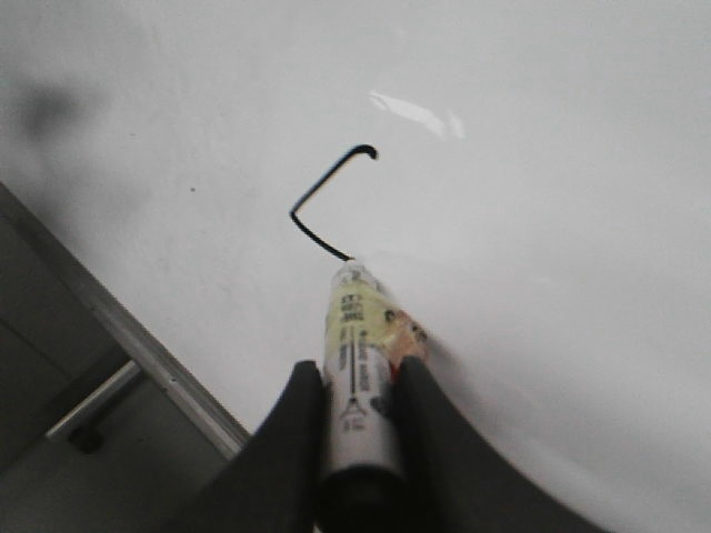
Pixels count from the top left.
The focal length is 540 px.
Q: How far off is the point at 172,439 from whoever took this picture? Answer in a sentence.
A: Along the camera's viewing axis, the point at 172,439 is 125.0 cm out.
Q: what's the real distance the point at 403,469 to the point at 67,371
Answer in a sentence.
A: The actual distance between the point at 403,469 and the point at 67,371 is close to 132.9 cm.
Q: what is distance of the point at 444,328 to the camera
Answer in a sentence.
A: The estimated depth of the point at 444,328 from the camera is 18.6 cm.
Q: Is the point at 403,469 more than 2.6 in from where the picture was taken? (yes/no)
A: Yes
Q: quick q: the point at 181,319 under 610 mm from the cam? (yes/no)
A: Yes
